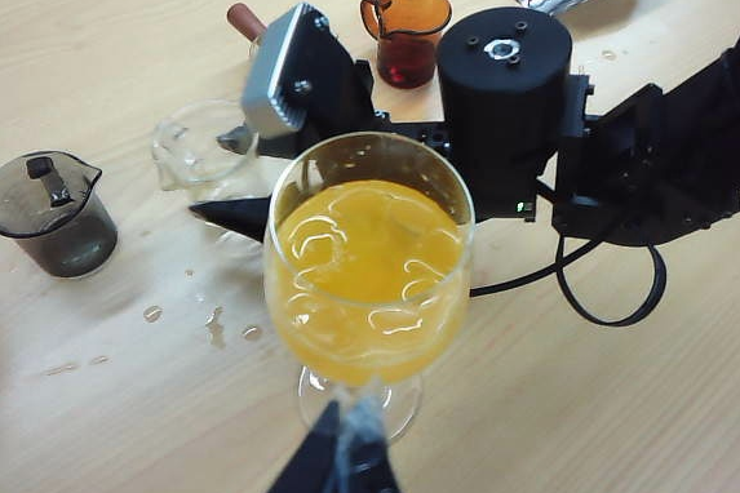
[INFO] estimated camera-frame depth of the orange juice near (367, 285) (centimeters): 21
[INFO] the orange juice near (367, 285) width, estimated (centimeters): 7
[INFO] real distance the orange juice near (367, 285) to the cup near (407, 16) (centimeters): 30
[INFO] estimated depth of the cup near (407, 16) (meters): 0.46
